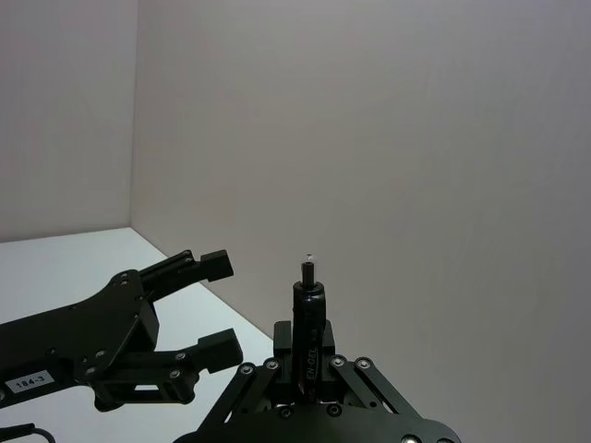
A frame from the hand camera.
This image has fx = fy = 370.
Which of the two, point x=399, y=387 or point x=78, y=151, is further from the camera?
Point x=78, y=151
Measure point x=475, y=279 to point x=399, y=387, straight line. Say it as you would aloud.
Seventeen centimetres
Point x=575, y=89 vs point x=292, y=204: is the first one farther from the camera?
No
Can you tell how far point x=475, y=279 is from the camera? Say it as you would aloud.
Thirty-seven centimetres
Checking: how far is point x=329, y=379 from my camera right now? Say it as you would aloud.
Thirteen centimetres
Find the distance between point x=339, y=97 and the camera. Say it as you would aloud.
Forty-six centimetres
